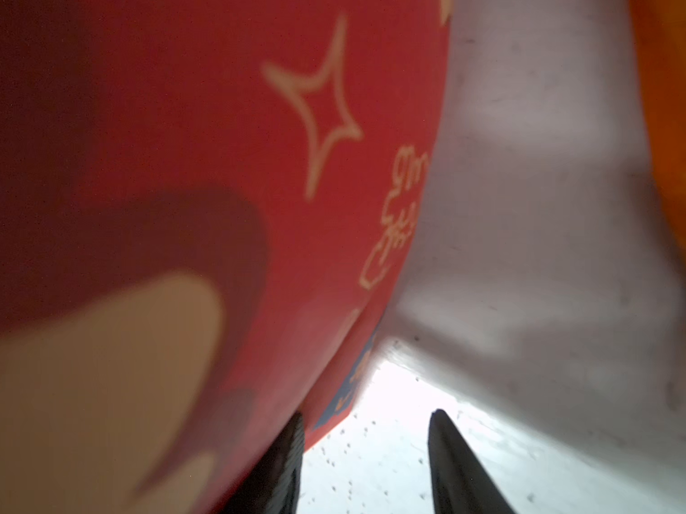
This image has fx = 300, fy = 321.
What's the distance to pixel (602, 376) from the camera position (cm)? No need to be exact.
I'd estimate 10 cm.
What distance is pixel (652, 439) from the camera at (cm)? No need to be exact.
Roughly 9 cm from the viewpoint.
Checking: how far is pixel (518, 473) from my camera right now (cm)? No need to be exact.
Roughly 11 cm.
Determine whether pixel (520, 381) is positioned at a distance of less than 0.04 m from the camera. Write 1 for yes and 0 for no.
0
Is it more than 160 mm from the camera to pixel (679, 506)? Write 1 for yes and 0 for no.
0
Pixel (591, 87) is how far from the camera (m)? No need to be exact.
0.09 m or so.
